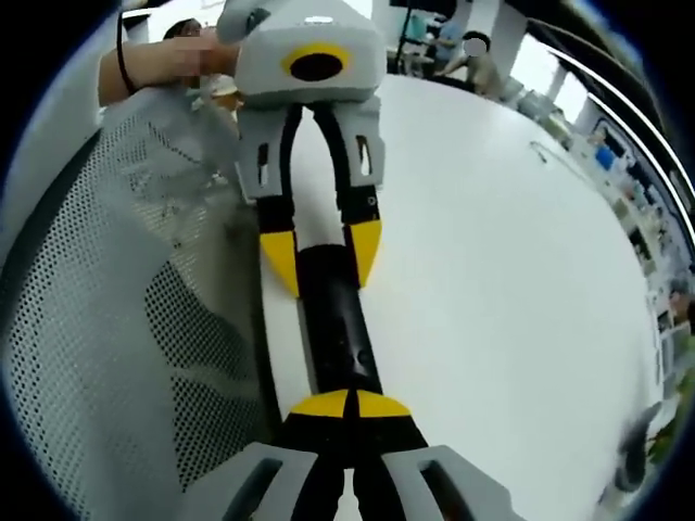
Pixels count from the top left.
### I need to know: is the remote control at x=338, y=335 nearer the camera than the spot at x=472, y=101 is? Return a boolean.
True

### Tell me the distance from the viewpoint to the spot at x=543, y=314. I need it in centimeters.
Somewhere near 17.3 centimeters.

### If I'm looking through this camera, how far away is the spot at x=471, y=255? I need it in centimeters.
Roughly 19.6 centimeters from the viewpoint.

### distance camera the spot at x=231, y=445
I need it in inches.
Its depth is about 4.4 inches.

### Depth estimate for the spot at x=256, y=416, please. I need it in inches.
The camera is 5.6 inches from the spot at x=256, y=416.

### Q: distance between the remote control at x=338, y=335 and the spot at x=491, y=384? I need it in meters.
That's roughly 0.129 meters.

